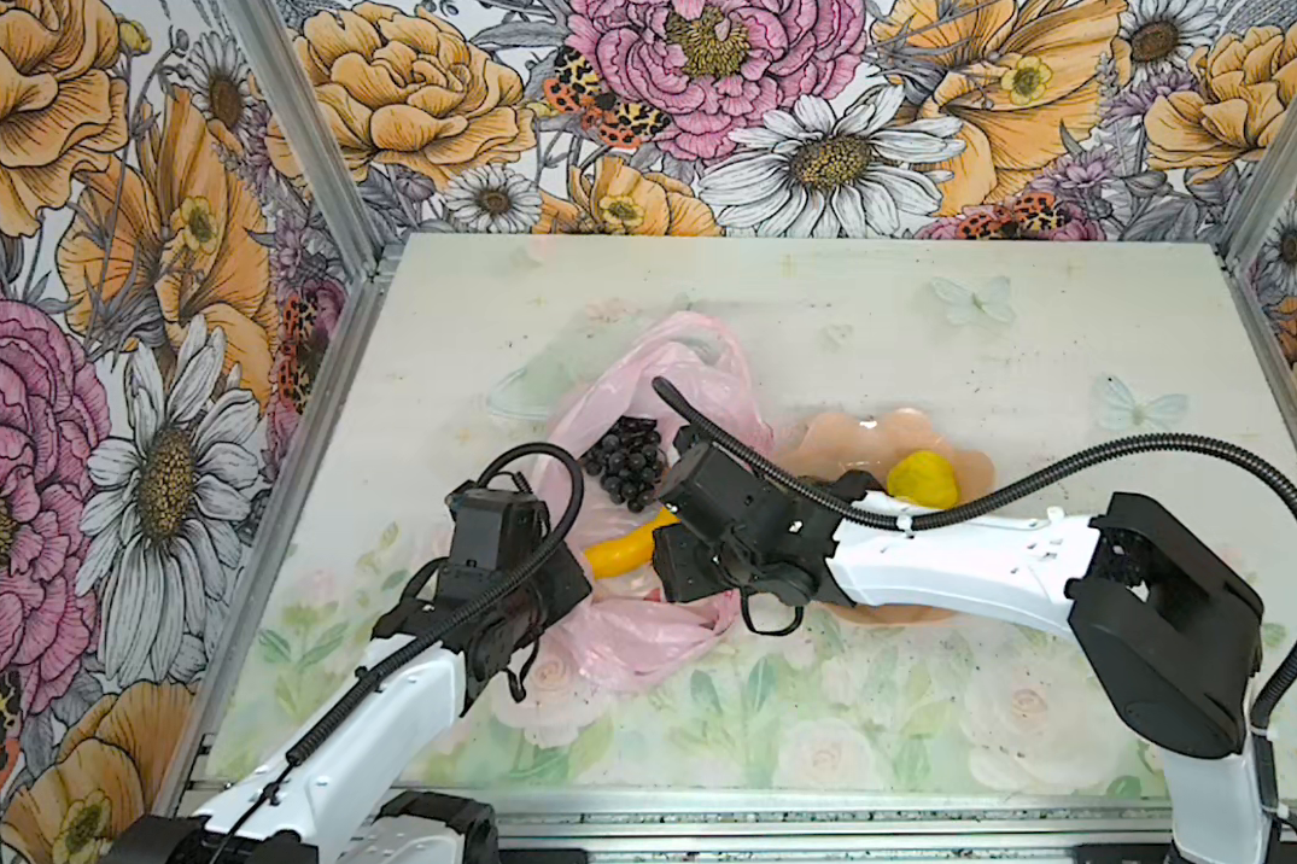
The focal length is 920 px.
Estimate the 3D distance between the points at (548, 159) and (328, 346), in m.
0.38
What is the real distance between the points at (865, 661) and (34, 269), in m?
0.78
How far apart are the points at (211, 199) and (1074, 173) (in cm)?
100.3
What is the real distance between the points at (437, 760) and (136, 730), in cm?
26.8
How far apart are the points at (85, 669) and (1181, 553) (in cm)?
85.1
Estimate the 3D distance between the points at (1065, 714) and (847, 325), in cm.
50.7
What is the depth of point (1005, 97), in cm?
110.1
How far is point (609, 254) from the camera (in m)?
1.25
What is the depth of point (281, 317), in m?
1.08
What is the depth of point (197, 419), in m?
0.91
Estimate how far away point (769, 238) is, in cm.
127.0
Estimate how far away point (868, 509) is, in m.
0.63
